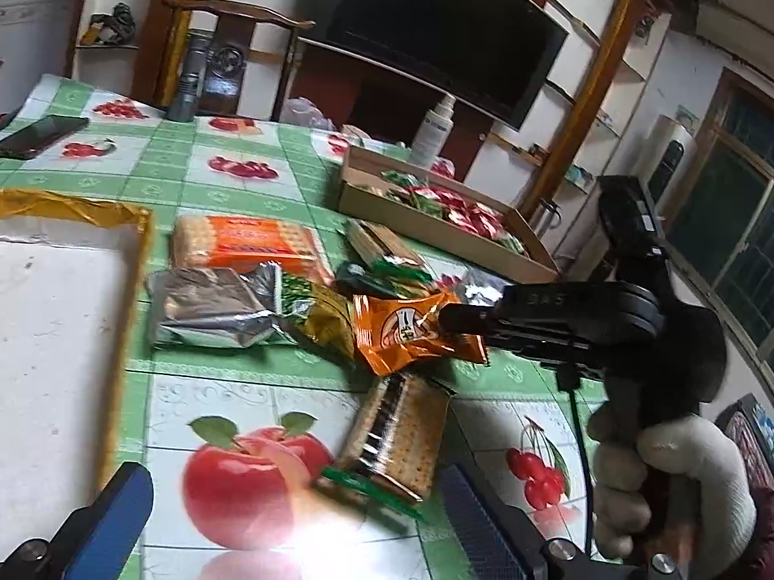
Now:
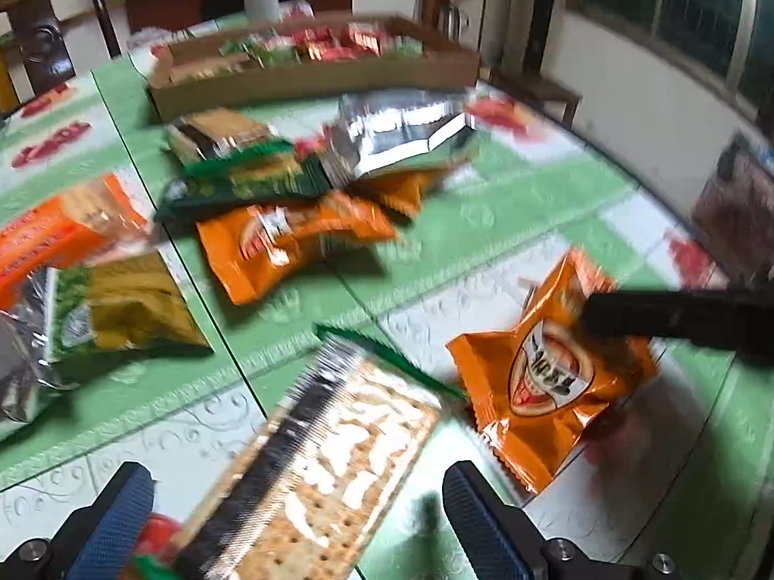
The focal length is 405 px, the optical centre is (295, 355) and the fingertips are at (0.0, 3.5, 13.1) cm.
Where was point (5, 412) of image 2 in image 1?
[230, 332]
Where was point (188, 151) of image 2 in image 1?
[372, 249]
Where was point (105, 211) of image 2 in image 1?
[311, 255]
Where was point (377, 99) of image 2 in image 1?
[485, 275]
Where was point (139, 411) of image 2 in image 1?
[311, 379]
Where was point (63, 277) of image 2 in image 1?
[286, 276]
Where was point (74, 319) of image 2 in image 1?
[303, 303]
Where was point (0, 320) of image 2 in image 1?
[235, 276]
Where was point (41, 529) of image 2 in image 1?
[225, 413]
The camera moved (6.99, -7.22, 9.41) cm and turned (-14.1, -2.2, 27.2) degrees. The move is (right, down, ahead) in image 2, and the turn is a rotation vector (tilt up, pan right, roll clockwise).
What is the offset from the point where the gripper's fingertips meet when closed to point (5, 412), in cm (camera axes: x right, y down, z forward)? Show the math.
Same point in image 1: (230, 332)
Lens distortion: too large to triangulate
Estimated depth ≈ 12.4 cm
Right of the camera ≈ -11.0 cm
Down from the camera ≈ 2.2 cm
Offset = (right, down, depth) - fingertips = (-11.0, 2.2, 12.4) - (0.0, 3.5, 13.1) = (-11.0, -1.3, -0.7) cm
If I closed now, would that point be between the fingertips? no
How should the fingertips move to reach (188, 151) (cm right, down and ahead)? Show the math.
Same point in image 1: (372, 249)
Lens distortion: too large to triangulate
Estimated depth ≈ 19.7 cm
Right of the camera ≈ -5.9 cm
Down from the camera ≈ -11.2 cm
Offset = (right, down, depth) - fingertips = (-5.9, -11.2, 19.7) - (0.0, 3.5, 13.1) = (-5.9, -14.7, 6.6) cm
If I closed now, would that point be between the fingertips? no
